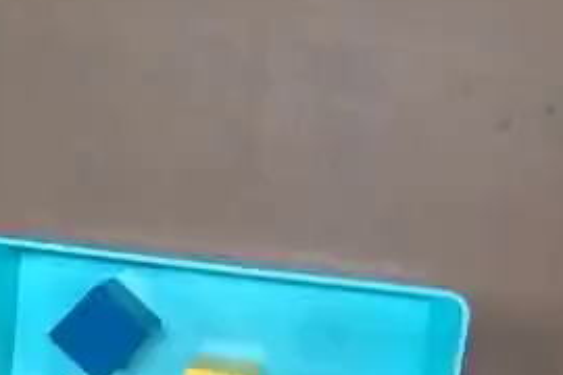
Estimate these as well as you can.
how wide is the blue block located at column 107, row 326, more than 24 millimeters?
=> yes
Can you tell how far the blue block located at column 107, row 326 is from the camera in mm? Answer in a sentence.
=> It's 539 millimeters away.
